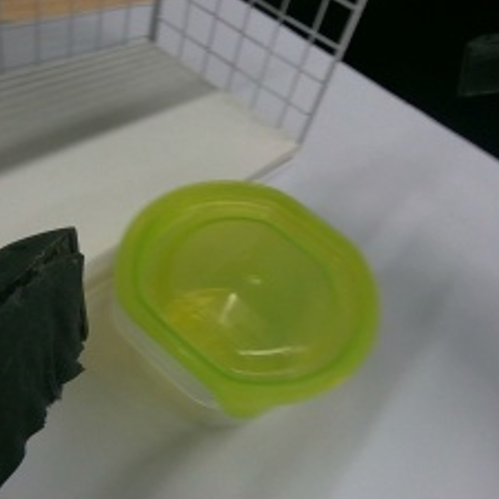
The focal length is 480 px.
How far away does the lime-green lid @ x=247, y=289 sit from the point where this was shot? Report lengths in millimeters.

197 mm

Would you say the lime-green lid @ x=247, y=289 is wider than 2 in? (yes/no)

yes

